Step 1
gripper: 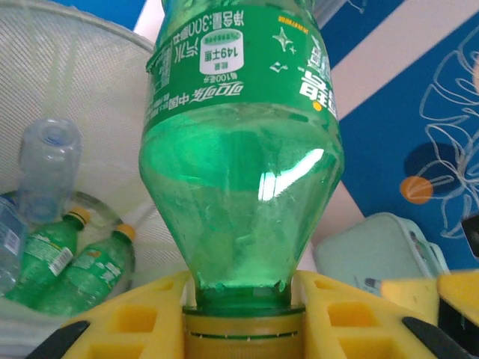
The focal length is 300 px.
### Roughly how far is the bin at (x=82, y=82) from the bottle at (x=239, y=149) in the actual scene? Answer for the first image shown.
about 289 mm

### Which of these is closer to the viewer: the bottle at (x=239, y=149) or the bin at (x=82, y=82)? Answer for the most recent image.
the bottle

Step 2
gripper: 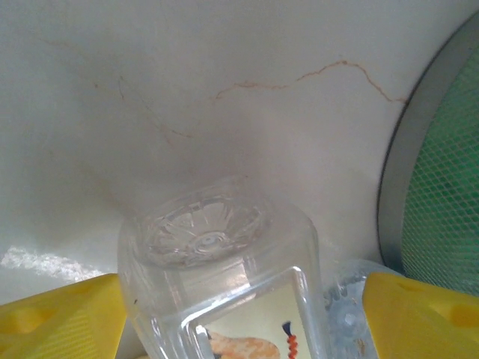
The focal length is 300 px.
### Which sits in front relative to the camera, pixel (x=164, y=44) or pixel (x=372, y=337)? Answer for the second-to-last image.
pixel (x=372, y=337)

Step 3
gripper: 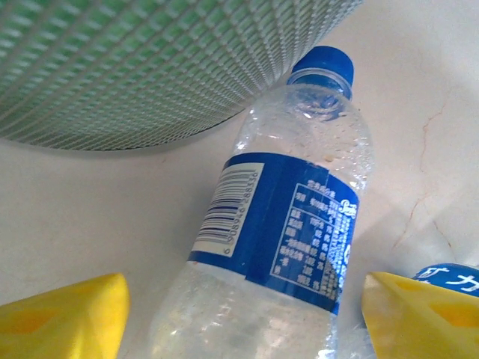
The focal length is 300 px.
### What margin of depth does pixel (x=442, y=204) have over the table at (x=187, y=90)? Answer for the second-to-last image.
about 29 mm

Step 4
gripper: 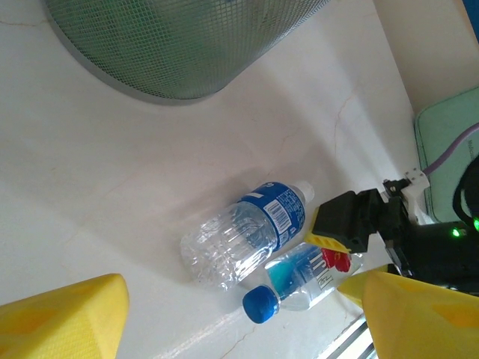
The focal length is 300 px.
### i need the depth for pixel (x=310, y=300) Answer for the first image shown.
about 71 mm

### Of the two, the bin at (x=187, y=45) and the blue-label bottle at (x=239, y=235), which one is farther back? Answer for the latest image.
the blue-label bottle

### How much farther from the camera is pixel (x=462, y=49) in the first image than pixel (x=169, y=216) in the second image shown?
431 mm

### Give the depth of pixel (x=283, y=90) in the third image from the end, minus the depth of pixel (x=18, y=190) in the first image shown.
-211 mm

